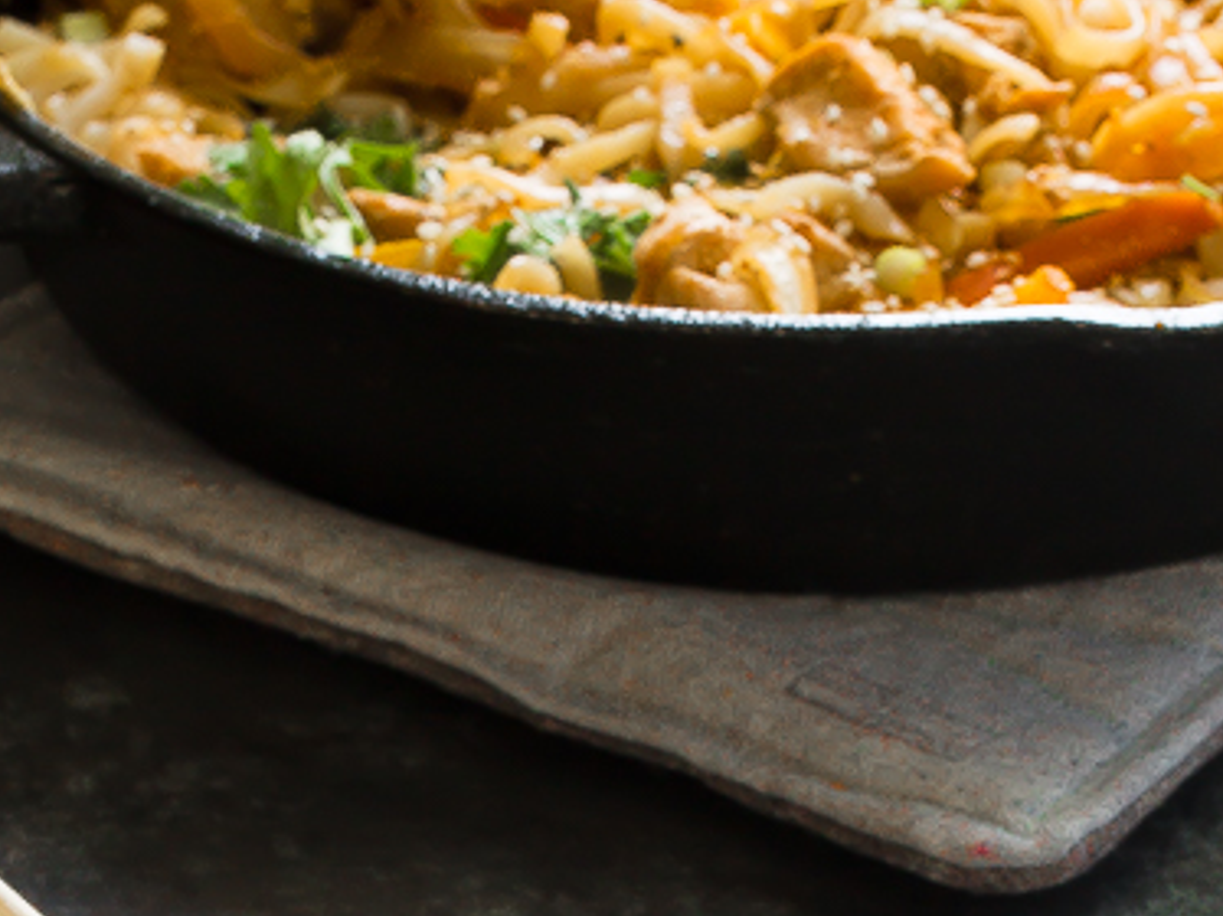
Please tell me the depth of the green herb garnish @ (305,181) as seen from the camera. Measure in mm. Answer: roughly 766 millimeters
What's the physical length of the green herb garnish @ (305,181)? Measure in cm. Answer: roughly 4.4 centimeters
